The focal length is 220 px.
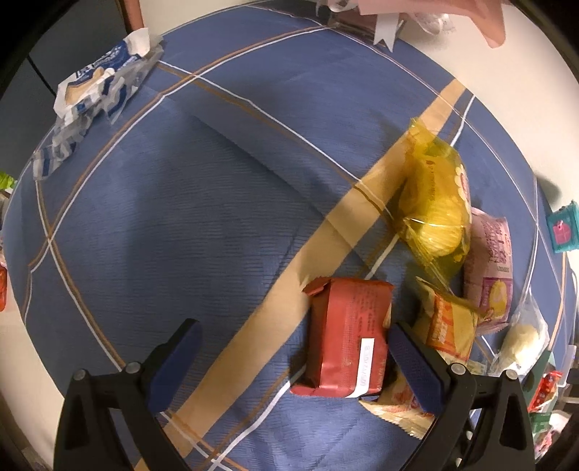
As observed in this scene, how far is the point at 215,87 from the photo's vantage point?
151mm

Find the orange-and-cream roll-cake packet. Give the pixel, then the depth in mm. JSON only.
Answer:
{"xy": [447, 326], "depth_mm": 99}

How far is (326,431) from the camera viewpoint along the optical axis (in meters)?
0.115

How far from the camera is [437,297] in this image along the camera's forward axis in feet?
0.366

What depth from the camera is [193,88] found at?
14.9 centimetres

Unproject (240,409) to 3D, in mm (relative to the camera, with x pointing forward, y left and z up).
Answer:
(113, 33, -97)

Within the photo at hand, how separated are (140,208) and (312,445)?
0.205m

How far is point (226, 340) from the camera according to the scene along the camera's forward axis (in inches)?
4.74

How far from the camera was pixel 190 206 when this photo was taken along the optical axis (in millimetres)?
131

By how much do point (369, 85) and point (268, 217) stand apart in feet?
0.598

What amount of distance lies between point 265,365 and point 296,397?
0.030m

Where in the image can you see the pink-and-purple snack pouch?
(492,268)

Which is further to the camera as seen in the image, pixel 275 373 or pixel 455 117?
pixel 455 117

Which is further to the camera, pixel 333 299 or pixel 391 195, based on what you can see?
pixel 391 195

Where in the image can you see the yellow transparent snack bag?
(436,210)

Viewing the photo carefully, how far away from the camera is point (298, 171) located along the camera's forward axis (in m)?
0.142

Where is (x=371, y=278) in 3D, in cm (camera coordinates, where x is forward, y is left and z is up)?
(13.5, -5.0, -1.5)

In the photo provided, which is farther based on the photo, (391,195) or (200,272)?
(391,195)

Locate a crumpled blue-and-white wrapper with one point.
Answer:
(94, 94)

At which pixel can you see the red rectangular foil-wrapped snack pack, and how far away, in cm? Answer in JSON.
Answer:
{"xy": [347, 333], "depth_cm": 10.6}

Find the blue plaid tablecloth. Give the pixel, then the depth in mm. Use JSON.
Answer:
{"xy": [203, 203], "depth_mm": 132}

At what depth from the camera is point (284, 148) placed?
14.4 centimetres

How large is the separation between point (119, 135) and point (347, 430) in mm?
304
